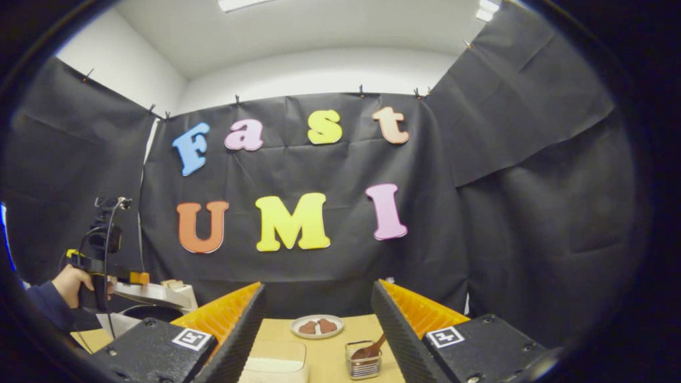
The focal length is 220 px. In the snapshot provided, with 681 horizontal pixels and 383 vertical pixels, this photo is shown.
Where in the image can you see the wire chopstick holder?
(363, 368)

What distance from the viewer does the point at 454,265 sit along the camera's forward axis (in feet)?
2.99

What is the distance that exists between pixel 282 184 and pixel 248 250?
400mm

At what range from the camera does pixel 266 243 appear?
918mm

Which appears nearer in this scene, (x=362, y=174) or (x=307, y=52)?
(x=362, y=174)

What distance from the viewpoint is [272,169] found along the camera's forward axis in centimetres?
102.7

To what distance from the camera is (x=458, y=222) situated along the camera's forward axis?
0.97m

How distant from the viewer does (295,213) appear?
3.217ft

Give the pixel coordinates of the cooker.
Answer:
(119, 321)

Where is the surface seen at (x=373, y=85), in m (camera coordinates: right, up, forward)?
(0.283, 0.932, 1.467)

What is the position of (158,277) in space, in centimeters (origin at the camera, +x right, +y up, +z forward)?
(-95.7, -51.7, 73.3)

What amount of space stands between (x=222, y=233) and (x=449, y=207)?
114.1 centimetres

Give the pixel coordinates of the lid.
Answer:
(152, 293)

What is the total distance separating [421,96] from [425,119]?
24.0 cm

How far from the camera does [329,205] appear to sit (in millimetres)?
1008

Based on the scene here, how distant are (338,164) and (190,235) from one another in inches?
33.96

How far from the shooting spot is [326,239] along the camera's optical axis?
0.95 metres

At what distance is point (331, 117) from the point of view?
1138 mm

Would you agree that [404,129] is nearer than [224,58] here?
Yes

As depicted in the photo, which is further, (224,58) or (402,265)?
(224,58)
